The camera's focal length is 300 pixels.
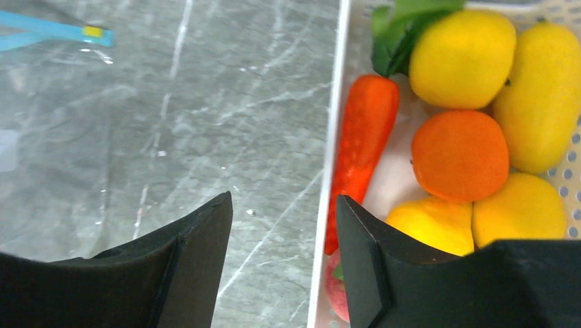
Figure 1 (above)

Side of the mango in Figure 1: right.
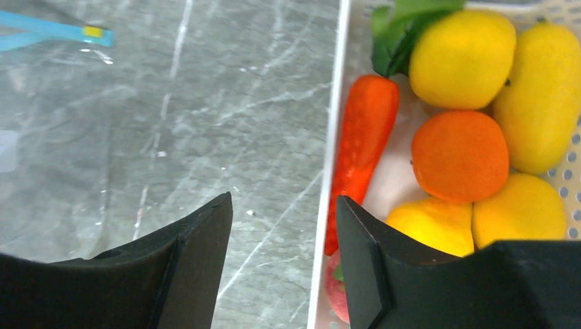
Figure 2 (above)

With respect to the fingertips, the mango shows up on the right side of the frame.
